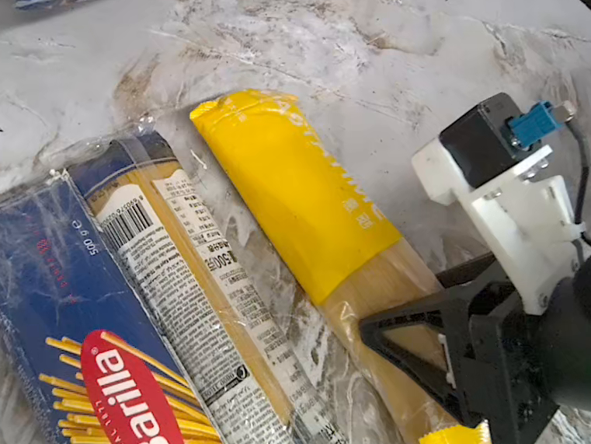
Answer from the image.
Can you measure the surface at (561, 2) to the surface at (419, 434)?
49.2 cm
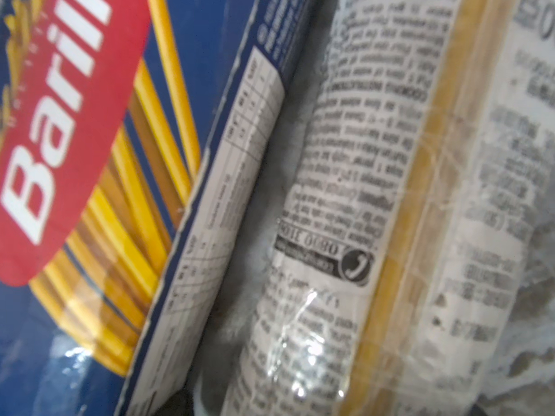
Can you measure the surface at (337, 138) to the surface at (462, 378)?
5.7 cm
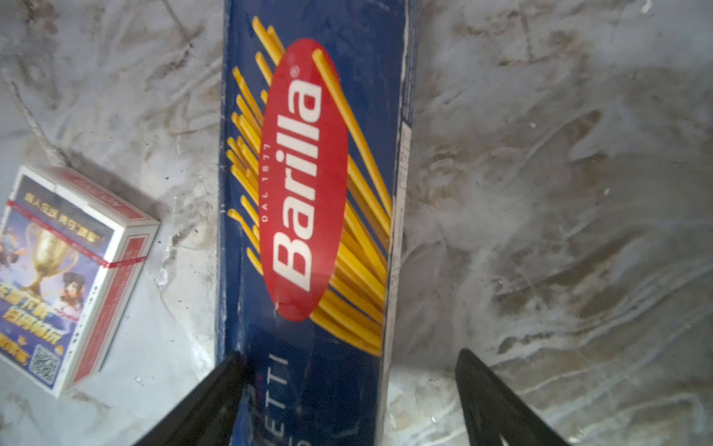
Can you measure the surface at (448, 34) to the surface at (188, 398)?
15.7 cm
